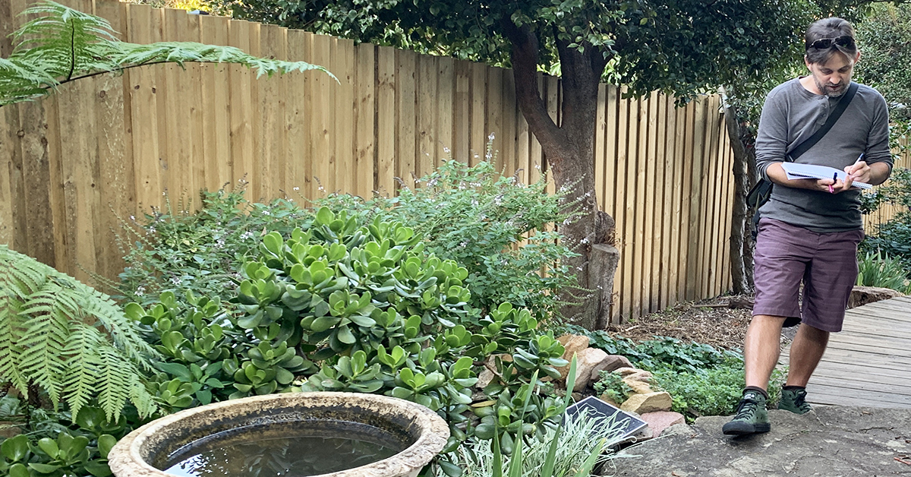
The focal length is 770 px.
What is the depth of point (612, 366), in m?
4.094
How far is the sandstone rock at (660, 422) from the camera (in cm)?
346.1
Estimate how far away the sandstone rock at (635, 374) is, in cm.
399.0
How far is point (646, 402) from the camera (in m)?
3.584
